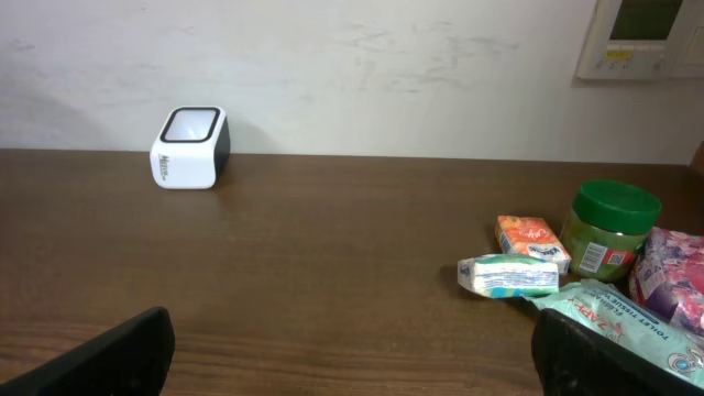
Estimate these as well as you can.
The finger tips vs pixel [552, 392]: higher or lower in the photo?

higher

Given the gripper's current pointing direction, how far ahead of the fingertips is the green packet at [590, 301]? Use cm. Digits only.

15.3

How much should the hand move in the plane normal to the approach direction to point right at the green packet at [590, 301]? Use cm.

right: 19.3; down: 12.3

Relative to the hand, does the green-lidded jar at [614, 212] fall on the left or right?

right

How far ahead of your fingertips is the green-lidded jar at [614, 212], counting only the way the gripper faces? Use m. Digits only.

0.211

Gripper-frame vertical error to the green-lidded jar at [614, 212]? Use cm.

down: 7.3

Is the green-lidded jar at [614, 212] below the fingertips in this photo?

no

